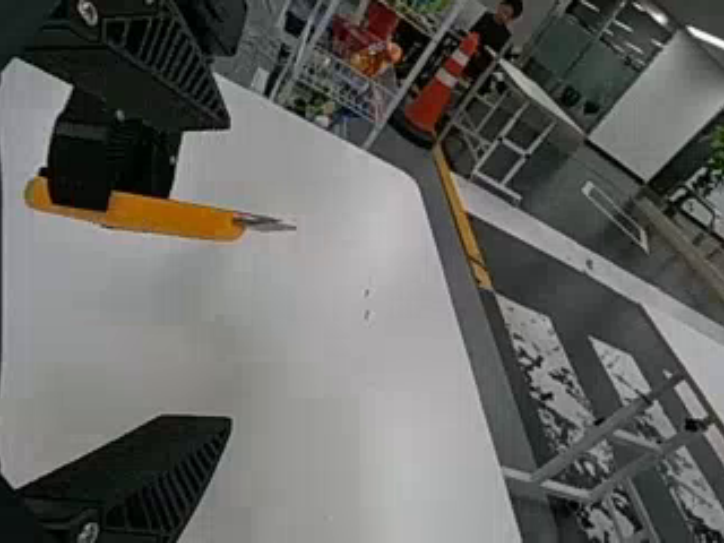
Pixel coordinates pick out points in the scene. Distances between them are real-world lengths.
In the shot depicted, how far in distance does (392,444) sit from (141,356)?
0.21 metres

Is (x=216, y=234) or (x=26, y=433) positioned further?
(x=26, y=433)

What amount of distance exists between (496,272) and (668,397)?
127.2 centimetres

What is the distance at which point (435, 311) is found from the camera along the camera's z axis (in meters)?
0.62

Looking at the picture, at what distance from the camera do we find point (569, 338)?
2.55 meters

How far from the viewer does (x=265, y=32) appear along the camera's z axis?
3.46 metres

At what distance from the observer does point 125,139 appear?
0.26 m

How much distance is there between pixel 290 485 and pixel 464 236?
2.53m

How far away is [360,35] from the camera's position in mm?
1614

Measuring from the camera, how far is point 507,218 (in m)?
3.43

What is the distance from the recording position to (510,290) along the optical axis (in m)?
2.58

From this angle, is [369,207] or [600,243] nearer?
[369,207]

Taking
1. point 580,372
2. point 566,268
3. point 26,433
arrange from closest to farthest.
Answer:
point 26,433 < point 580,372 < point 566,268

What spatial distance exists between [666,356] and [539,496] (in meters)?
2.18

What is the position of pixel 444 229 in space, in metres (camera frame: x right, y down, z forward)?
(0.463, -0.233, 2.704)

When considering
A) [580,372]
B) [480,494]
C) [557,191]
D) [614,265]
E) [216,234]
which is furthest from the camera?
[557,191]

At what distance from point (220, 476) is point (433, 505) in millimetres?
176

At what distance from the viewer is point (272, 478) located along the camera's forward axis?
0.35 meters

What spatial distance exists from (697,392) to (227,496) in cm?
99.6

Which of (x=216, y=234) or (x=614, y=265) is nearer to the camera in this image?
(x=216, y=234)

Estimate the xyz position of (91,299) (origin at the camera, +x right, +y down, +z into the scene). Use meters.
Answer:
(-0.199, 0.021, 0.386)

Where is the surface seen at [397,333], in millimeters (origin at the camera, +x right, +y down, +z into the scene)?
(40, 69, 549)

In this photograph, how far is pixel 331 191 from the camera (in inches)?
27.84
